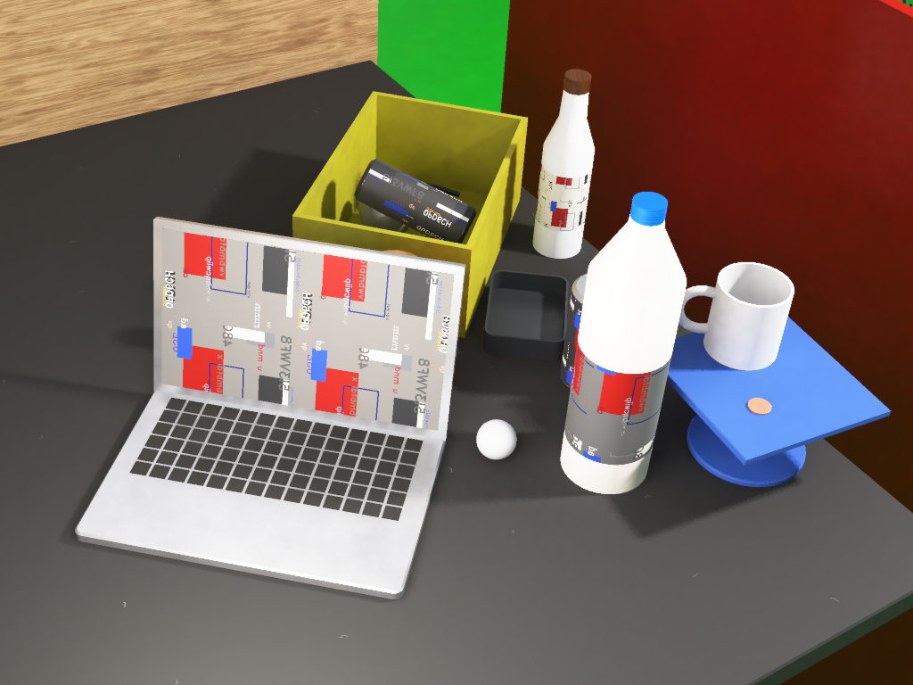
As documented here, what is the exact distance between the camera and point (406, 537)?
1176 mm

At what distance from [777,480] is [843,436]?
0.47 meters

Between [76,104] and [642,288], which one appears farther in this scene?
[76,104]

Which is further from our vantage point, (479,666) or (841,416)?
(841,416)

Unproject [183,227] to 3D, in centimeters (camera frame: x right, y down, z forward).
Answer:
(-26.4, -11.1, 123.4)

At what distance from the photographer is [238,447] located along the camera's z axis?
1254mm

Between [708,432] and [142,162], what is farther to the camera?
[142,162]

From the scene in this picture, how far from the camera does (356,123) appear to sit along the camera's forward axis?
1546 mm

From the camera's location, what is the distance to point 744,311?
4.009 feet

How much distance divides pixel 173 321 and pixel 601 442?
441mm

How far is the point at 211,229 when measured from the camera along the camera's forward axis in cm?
123.0

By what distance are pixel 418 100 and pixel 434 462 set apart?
0.55m

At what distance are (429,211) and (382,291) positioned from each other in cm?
23.5

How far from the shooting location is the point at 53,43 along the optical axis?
1647 millimetres

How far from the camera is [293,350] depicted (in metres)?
1.27

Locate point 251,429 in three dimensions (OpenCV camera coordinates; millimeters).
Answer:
(-204, 87, 1277)

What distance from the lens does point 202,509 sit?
1189mm
